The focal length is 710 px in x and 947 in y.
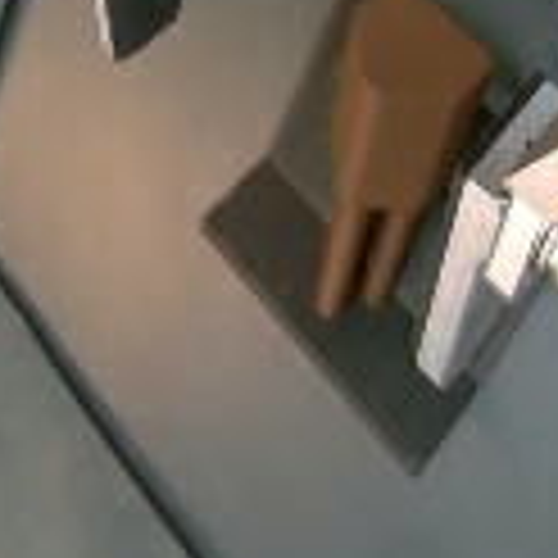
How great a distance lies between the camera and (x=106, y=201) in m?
0.374

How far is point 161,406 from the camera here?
0.369m

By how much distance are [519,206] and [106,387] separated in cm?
31.3

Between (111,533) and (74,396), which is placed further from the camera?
(74,396)

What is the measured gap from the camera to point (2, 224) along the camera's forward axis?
1.351ft

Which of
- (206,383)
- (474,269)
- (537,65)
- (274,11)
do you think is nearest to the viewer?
(474,269)

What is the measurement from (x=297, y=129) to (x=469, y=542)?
151 mm

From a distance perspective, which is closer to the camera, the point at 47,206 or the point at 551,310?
the point at 551,310

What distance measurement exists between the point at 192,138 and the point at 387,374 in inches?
5.22

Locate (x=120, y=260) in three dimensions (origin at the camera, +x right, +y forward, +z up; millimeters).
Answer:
(-85, 373, 7)

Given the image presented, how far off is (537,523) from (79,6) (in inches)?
11.41

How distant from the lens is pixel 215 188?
0.342m

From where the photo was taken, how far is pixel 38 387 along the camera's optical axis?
38.5 cm

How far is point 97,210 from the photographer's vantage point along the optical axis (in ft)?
1.239

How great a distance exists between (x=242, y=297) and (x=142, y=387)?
0.241 feet

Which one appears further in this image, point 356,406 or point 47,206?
point 47,206

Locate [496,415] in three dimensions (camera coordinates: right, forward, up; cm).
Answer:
(8.8, 29.1, -4.2)

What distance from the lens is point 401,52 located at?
21.2cm

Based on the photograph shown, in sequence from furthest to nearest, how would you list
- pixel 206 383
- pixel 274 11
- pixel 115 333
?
pixel 115 333, pixel 206 383, pixel 274 11

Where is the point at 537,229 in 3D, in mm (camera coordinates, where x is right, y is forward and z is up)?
(37, 104, 5)

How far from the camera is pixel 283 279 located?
0.296 m

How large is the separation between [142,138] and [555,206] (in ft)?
0.934

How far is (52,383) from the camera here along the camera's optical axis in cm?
38.6
